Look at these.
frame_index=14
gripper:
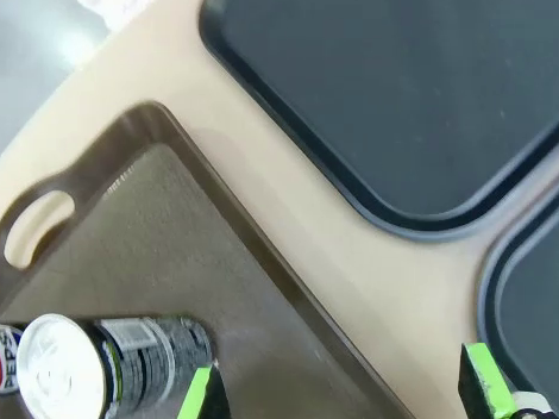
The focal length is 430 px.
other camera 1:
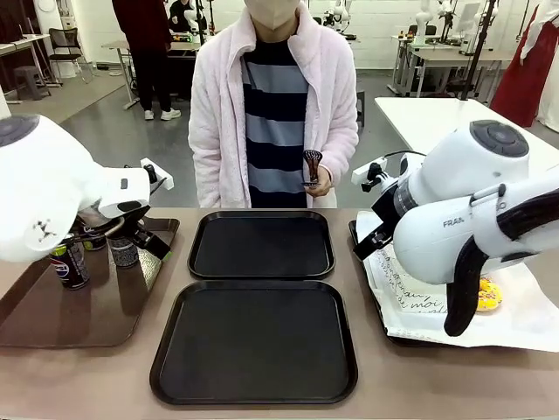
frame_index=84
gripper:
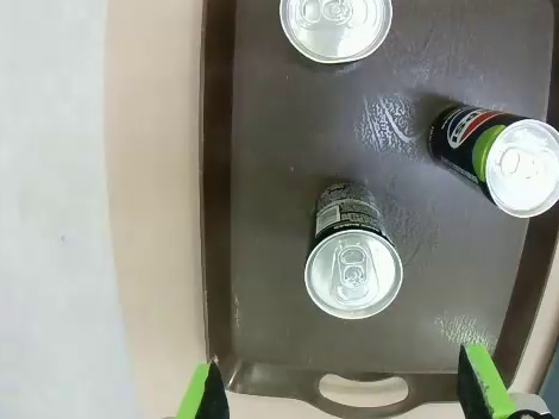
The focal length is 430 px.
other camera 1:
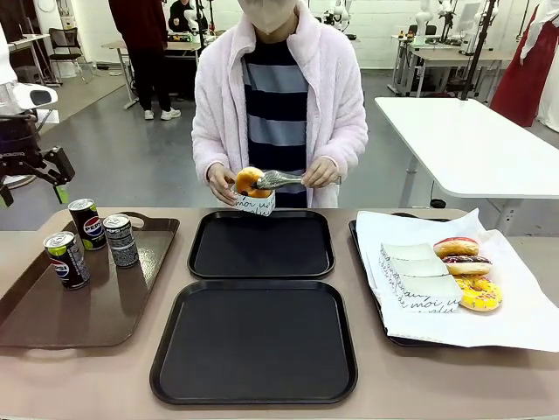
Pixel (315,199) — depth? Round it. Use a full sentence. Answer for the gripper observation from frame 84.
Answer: Pixel (315,199) is at a depth of 34 cm.
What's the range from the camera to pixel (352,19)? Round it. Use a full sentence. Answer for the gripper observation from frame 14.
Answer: Pixel (352,19) sits 27 cm from the camera.
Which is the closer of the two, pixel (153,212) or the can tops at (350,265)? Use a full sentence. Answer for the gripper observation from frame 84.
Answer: From the camera's viewpoint, the closer of pixel (153,212) and the can tops at (350,265) is the can tops at (350,265).
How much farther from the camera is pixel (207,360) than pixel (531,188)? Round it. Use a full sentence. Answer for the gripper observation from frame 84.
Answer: Measured from the camera, pixel (207,360) sits behind pixel (531,188) by 17 cm.
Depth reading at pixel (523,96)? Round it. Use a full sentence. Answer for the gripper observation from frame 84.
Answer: From where the picture was taken, pixel (523,96) is about 32 cm away.
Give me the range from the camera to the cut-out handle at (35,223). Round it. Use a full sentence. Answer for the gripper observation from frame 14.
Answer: The camera is separated from the cut-out handle at (35,223) by 28 cm.
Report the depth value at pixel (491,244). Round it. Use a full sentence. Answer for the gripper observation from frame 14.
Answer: The estimated depth of pixel (491,244) from the camera is 24 cm.
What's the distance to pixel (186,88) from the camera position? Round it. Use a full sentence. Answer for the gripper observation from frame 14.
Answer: The distance between the lens and pixel (186,88) is 28 cm.
